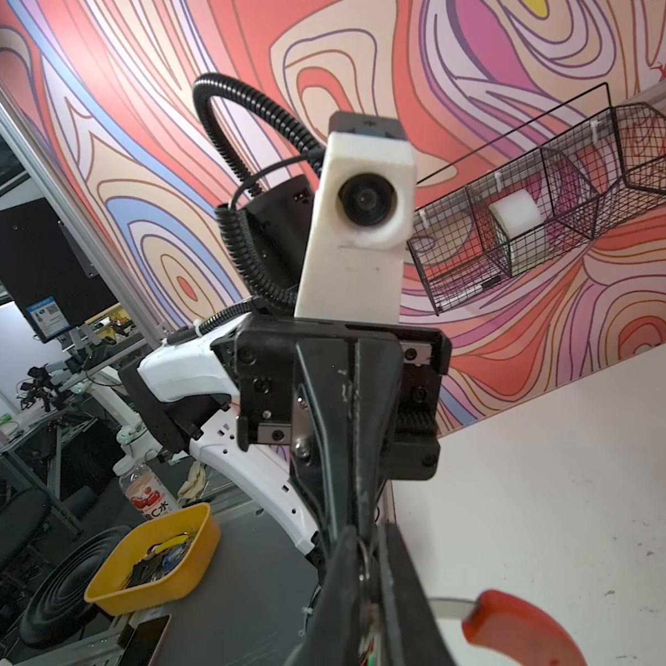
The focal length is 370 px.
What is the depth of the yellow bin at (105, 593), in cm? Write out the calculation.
Real span ~ 25.8 cm
Edges: (89, 584), (218, 541)
Span in the image = sqrt((218 - 89)**2 + (584 - 541)**2) = 136 px
Distance = focal length * real span / span in the image = 370 * 25.8 / 136 = 70.2 cm
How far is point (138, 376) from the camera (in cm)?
42.6
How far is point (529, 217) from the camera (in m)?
0.50
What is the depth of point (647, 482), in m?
0.49
